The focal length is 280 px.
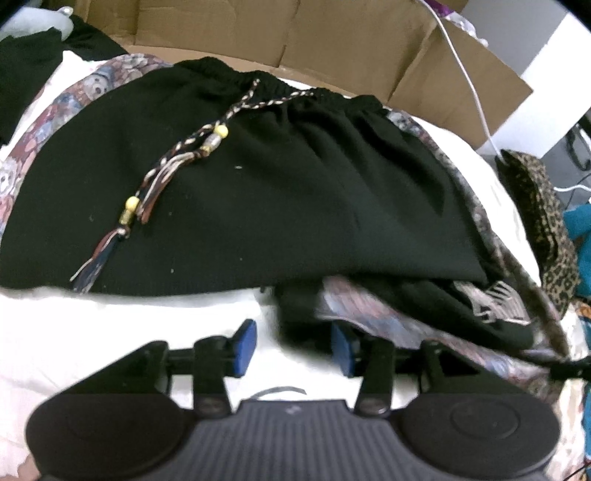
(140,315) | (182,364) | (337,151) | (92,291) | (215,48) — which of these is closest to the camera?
(182,364)

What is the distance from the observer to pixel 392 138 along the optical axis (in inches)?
11.60

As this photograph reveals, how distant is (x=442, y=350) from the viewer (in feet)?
0.257

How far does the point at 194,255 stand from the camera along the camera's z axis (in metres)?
0.162

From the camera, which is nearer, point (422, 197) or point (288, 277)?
point (288, 277)

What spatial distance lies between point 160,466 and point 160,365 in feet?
0.129

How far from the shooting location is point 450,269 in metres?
0.222

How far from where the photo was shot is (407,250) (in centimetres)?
21.4

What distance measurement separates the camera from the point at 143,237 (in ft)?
0.500

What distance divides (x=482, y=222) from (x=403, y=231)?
0.152m

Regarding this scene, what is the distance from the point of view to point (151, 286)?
0.487 ft

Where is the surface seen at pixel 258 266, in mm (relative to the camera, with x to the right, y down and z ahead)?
(-23, 5, 171)

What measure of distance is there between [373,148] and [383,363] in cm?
26.4

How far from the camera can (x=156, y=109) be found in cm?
18.8

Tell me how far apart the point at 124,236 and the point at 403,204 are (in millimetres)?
251

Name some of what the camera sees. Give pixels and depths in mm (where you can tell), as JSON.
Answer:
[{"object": "black trousers", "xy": [281, 192], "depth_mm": 194}, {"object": "leopard-print cloth", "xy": [543, 218]}, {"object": "braided drawstring", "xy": [177, 163], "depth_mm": 166}]

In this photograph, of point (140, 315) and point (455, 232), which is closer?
point (140, 315)

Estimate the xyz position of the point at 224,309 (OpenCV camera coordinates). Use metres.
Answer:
(-0.046, 0.035, 0.177)
